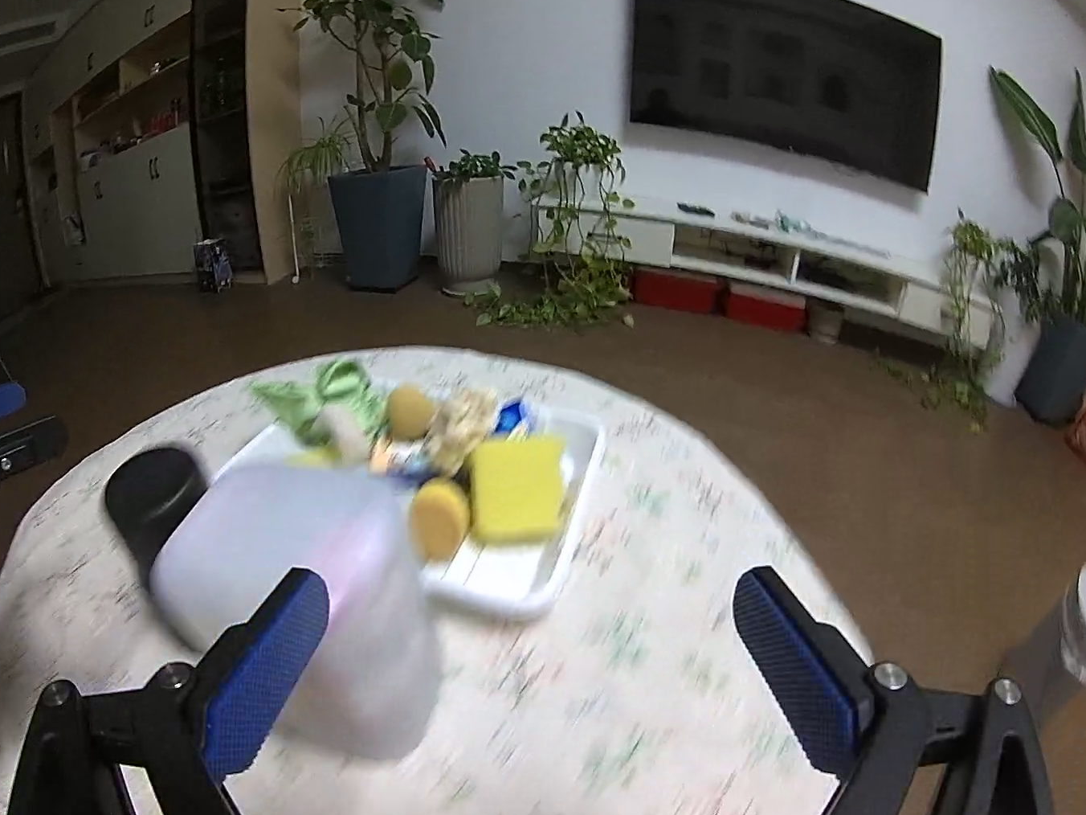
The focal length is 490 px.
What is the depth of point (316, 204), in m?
2.109
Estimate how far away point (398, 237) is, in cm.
188.6
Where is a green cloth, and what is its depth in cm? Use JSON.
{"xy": [323, 387], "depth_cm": 38.3}
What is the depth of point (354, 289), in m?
2.055
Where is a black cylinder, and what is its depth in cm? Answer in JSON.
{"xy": [153, 496], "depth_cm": 19.4}
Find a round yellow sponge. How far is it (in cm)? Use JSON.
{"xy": [440, 507], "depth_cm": 31.0}
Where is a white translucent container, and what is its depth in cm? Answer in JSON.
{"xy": [377, 632], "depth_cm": 16.6}
